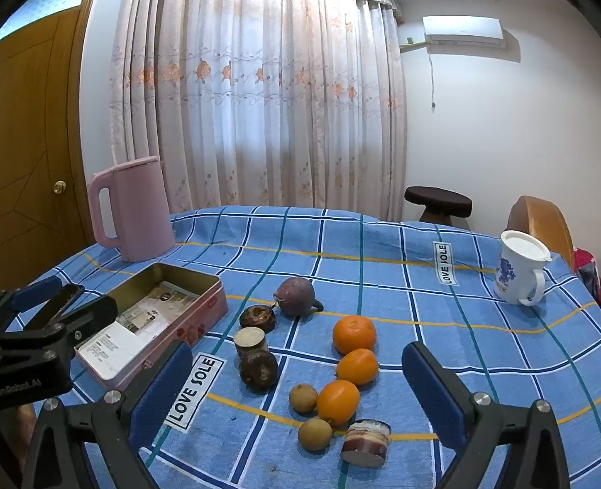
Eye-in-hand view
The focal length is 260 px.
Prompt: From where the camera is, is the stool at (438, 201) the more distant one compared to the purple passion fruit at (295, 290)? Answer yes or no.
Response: yes

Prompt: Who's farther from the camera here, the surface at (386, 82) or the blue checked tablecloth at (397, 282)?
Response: the surface at (386, 82)

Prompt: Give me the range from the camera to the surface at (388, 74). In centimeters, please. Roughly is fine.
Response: about 188 centimeters

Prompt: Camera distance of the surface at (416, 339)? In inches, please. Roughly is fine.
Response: about 10 inches

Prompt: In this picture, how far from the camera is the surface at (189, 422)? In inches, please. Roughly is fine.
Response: about 7 inches

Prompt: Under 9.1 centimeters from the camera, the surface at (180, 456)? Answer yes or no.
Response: no

